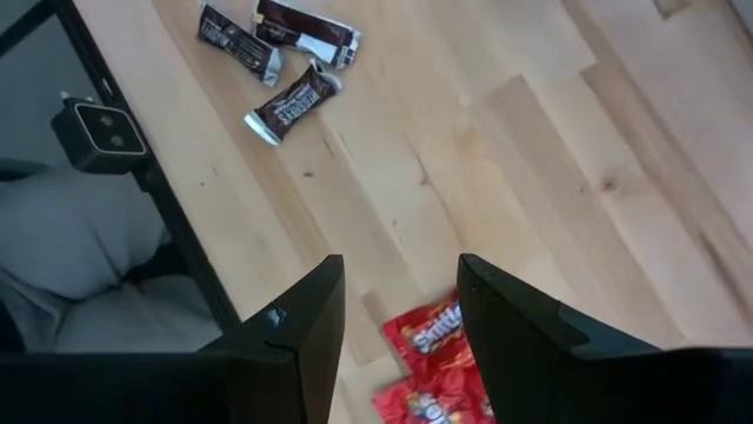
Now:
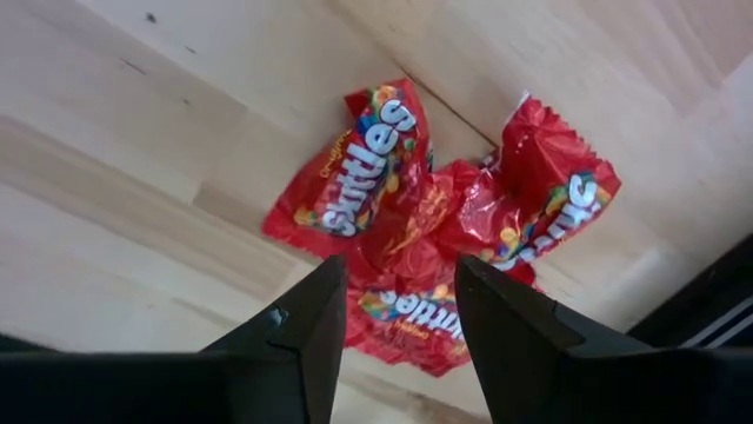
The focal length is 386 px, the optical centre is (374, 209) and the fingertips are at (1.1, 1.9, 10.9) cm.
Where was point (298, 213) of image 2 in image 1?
[404, 328]
